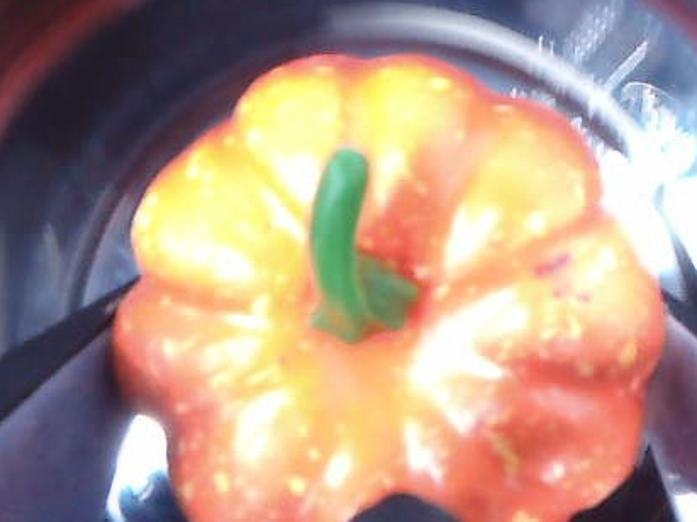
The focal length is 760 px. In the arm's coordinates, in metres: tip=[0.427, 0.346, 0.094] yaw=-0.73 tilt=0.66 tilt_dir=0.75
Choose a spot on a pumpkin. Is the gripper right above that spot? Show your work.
Pumpkin: pixel (385, 382)
Going straight down, the gripper lands at: (389, 297)
Gap right in the picture ≈ -0.003 m
Gap up in the picture ≈ -0.013 m
Picture right, in the arm's axes = (cos(yaw), sin(yaw)) = (cos(-0.73), sin(-0.73)) = (0.745, -0.667)
Picture up, in the arm's axes = (-sin(yaw), cos(yaw)) = (0.667, 0.745)
Move = gap right × picture right + gap up × picture up = -0.003 × (0.745, -0.667) + (-0.013) × (0.667, 0.745) = (-0.011, -0.008) m
Target = tip + move = (0.427, 0.346) + (-0.011, -0.008) = (0.416, 0.338) m
Length of the move = √((-0.011)² + (-0.008)²) = 0.014 m
Lined up (within 0.02 m)? 0.014 < 0.02, so yes
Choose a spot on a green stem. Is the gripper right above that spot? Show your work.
Green stem: pixel (345, 256)
Going straight down, the gripper lands at: (389, 297)
Gap right in the picture ≈ -0.008 m
Gap up in the picture ≈ 0.000 m
Picture right, in the arm's axes = (cos(yaw), sin(yaw)) = (cos(-0.73), sin(-0.73)) = (0.745, -0.667)
Picture up, in the arm's axes = (-sin(yaw), cos(yaw)) = (0.667, 0.745)
Move = gap right × picture right + gap up × picture up = -0.008 × (0.745, -0.667) + 0.000 × (0.667, 0.745) = (-0.006, 0.005) m
Target = tip + move = (0.427, 0.346) + (-0.006, 0.005) = (0.421, 0.351) m
Length of the move = √((-0.006)² + 0.005²) = 0.008 m
Lined up (within 0.02 m)? 0.008 < 0.02, so yes
